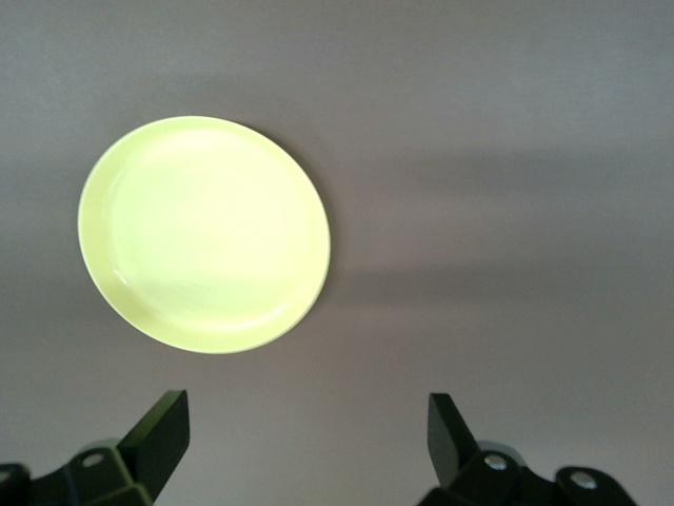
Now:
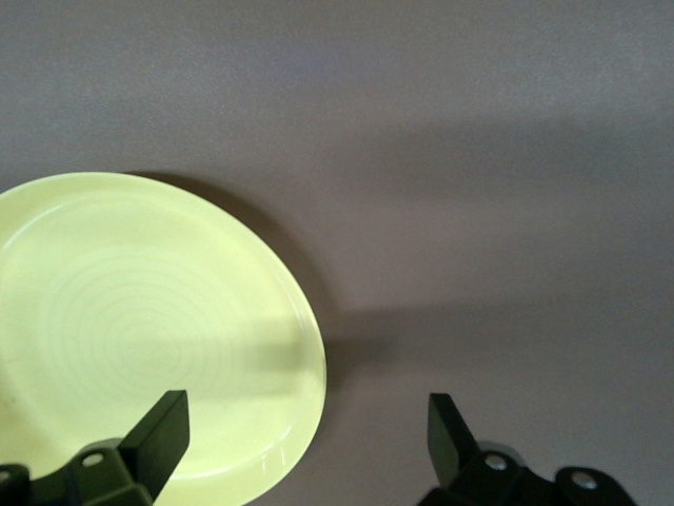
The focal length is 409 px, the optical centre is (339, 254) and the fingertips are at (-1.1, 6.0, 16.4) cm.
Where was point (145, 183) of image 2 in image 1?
[239, 128]
